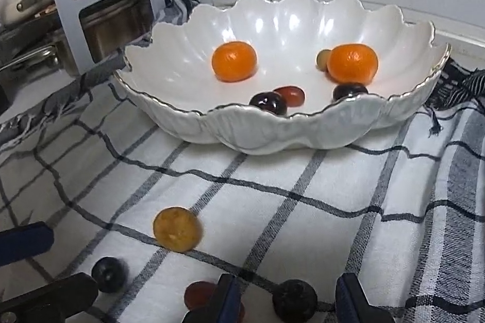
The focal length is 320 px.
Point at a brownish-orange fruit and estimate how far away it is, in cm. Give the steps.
Location: (176, 228)
Edges: (155, 216), (199, 242)
Size in the image = sqrt((199 - 155)^2 + (242 - 216)^2) = 51 px
Actual size ≈ 2.9 cm
Distance from the camera = focal length * actual size / size in the image = 320 * 2.9 / 51 = 18.2 cm
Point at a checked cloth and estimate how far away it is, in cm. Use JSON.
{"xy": [386, 233], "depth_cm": 17.5}
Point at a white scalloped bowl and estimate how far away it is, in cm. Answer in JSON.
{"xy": [190, 125], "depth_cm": 18.1}
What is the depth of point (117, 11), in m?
0.36
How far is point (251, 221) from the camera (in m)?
0.19
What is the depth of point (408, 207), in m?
0.19
